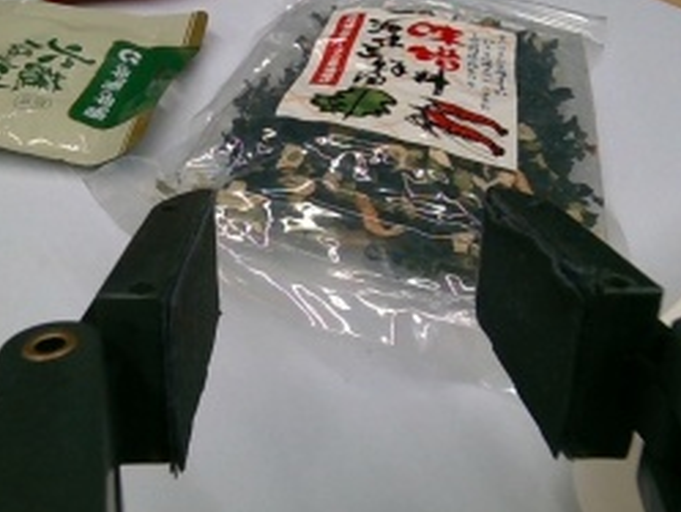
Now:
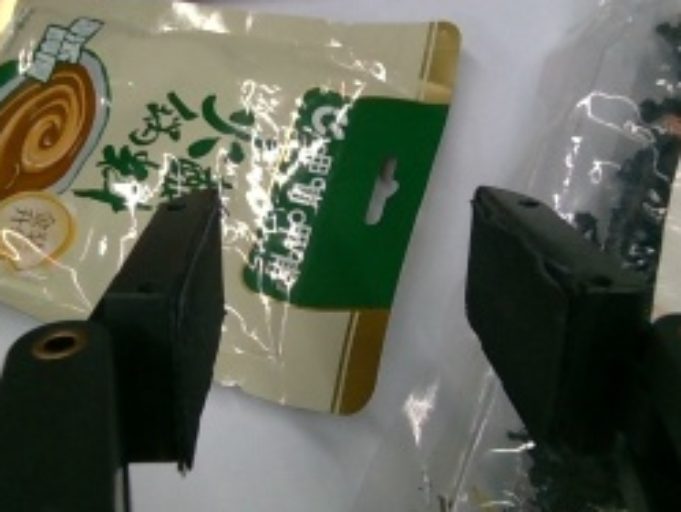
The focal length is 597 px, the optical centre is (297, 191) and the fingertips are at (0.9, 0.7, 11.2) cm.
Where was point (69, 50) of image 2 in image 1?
out of view
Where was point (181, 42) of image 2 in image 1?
[34, 19]
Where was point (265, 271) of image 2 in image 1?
[84, 113]
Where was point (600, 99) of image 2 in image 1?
[278, 35]
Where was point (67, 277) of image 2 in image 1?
out of view
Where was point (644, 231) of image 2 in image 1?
[291, 76]
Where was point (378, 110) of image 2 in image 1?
[159, 52]
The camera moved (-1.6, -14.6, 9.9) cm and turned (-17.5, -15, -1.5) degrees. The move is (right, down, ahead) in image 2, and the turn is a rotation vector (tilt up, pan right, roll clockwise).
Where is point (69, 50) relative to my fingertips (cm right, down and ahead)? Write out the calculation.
In image 1: out of view, so can't triangulate
Estimated depth ≈ 21.8 cm
Right of the camera = (x − centre x) × depth ÷ focal length = (69 − 297) × 21.8 ÷ 597 = -8.3 cm
Down from the camera = (y − centre y) × depth ÷ focal length = (50 − 191) × 21.8 ÷ 597 = -5.1 cm
From the fingertips = (right, down, depth) − fingertips = (-8.3, -5.1, 21.8) − (0.9, 0.7, 11.2) = (-9.2, -5.8, 10.6) cm
Between the fingers? no
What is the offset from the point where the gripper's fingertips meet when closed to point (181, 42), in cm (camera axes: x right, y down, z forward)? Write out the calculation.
In image 1: (34, 19)
Lens distortion: small
Without the rotation = (34, 19) rotated by (17.5, 15, 1.5) degrees = (189, -187)
Parallax in y = -187 − 42 = -229 px
Pixels from centre = -187 − 191 = -378 px
Depth = (focal length × move down − pixels from centre × move ahead) ÷ parallax = (597 × (-14.6) − (-378) × 9.9) ÷ (-229) = (-8716.2 − (-3742.2)) ÷ (-229) = -4974 ÷ (-229) = 21.7 cm
Right of the camera = (x − centre x) × depth ÷ focal length = (181 − 297) × 21.7 ÷ 597 = -4.2 cm
Down from the camera = (y − centre y) × depth ÷ focal length = (42 − 191) × 21.7 ÷ 597 = -5.4 cm
From the fingertips = (right, down, depth) − fingertips = (-4.2, -5.4, 21.7) − (0.9, 0.7, 11.2) = (-5.1, -6.1, 10.5) cm
Between the fingers? no
